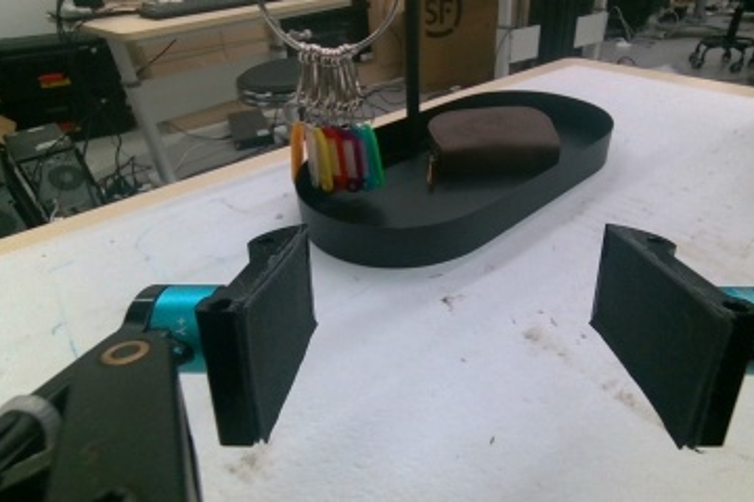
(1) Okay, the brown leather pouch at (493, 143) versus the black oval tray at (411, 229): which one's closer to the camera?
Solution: black oval tray
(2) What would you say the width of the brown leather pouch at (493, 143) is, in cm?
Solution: 10.3
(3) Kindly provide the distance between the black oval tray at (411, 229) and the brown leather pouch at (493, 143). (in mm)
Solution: 142
